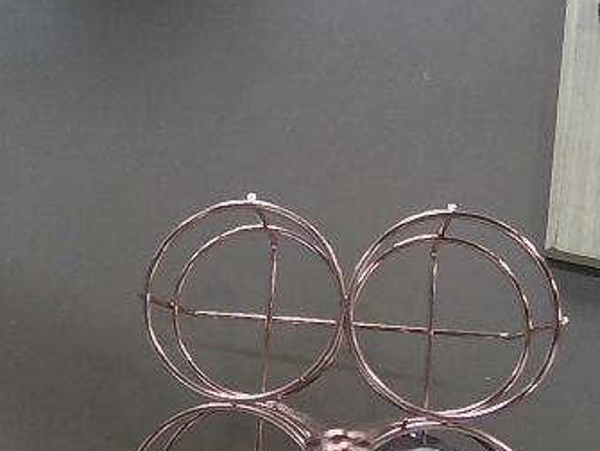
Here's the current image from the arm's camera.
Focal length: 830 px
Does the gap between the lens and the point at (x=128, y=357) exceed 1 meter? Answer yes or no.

No.

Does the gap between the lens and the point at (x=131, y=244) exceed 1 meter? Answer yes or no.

No.

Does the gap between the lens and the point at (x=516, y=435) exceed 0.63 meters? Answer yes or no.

No.

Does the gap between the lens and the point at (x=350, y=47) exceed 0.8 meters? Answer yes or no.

No.

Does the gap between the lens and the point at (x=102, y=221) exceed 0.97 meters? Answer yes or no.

No.

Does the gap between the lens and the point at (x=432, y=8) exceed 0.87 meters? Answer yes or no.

No.

